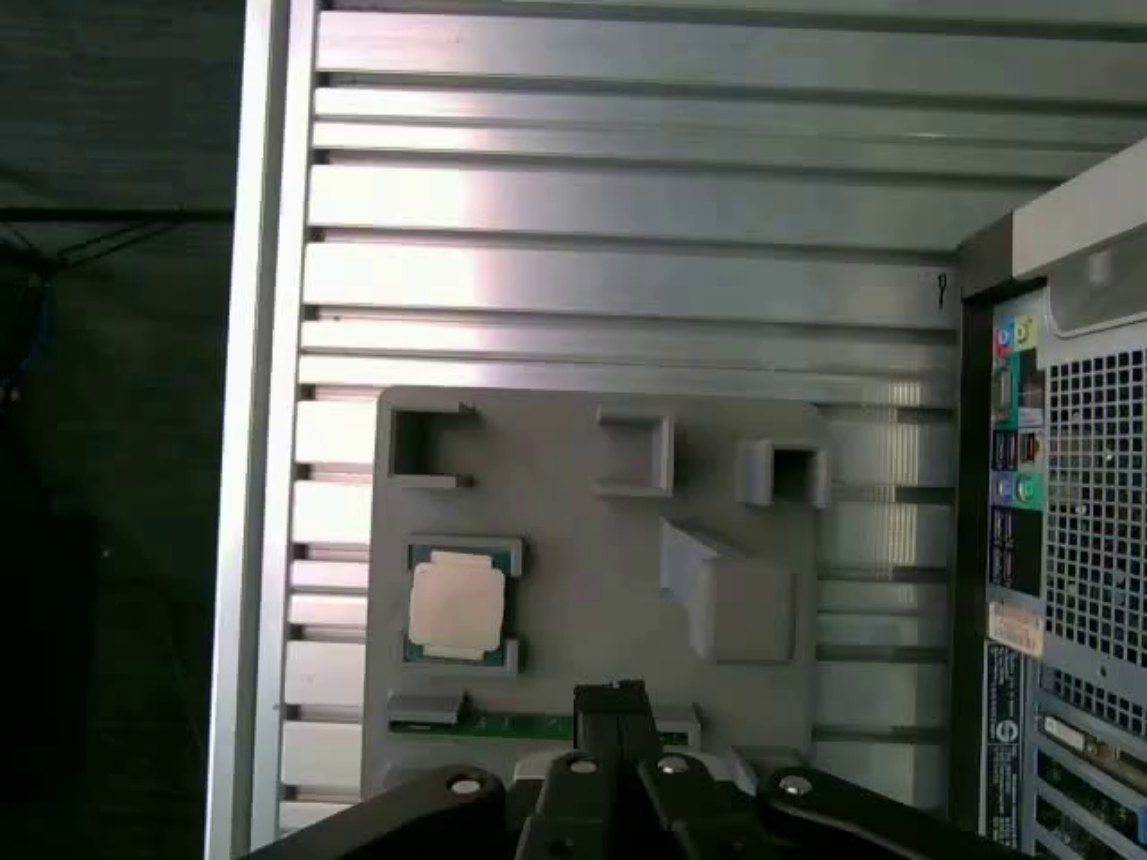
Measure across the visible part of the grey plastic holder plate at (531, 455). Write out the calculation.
Actual span ≈ 21.7 cm
Edges: (370, 590), (814, 603)
Apparent span = √((814 - 370)² + (603 - 590)²) = 444 px
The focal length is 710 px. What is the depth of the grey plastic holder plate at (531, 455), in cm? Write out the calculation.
Depth = focal length · actual span / apparent span = 710 · 21.7 / 444 = 34.7 cm
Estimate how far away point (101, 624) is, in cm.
119.6
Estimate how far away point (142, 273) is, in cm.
123.0
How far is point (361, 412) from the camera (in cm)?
35.6
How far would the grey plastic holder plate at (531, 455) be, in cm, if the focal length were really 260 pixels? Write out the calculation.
Depth = focal length · actual span / apparent span = 260 · 21.7 / 444 = 12.7 cm
